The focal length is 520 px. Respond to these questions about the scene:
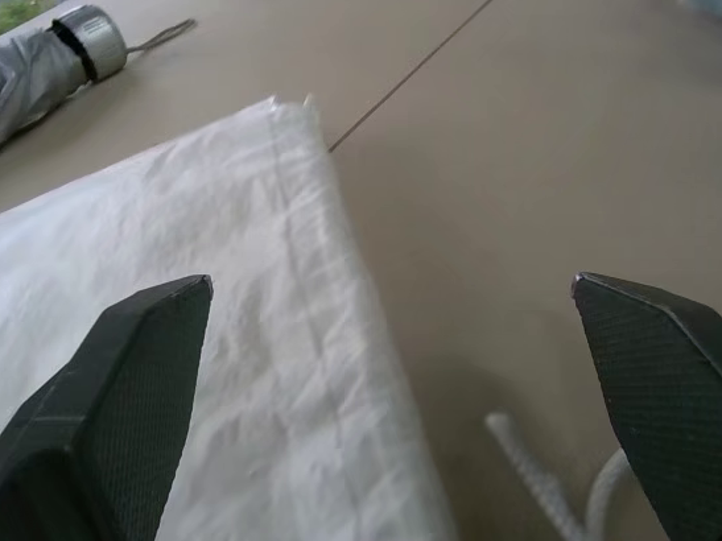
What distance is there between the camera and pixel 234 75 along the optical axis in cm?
26.5

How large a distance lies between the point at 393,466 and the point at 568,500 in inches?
1.28

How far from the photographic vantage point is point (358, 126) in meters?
0.200

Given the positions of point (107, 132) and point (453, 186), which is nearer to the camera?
point (453, 186)

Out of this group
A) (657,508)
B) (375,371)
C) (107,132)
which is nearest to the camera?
(657,508)

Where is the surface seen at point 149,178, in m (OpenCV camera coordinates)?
(-0.077, -0.034, 0.190)

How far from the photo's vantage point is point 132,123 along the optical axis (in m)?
0.256

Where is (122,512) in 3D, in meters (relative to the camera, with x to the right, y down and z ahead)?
(-0.029, 0.030, 0.064)

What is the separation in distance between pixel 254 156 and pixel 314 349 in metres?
0.091

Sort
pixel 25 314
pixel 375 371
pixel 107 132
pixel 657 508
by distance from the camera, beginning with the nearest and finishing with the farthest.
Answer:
pixel 657 508, pixel 375 371, pixel 25 314, pixel 107 132

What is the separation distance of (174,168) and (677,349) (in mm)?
170

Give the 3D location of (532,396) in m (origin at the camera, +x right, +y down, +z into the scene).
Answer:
(0.036, 0.026, 0.112)

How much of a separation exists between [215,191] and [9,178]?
0.449ft

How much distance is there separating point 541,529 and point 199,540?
0.063m

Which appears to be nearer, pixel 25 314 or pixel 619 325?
pixel 619 325

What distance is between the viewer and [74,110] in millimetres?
285

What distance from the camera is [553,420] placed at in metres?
0.108

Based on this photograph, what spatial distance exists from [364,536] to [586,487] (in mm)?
42

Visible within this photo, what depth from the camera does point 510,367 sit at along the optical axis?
0.386ft

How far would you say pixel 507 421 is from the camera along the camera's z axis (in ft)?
0.361

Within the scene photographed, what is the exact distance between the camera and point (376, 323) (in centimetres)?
12.4

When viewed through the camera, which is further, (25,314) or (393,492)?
(25,314)

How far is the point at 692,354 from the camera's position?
0.069m
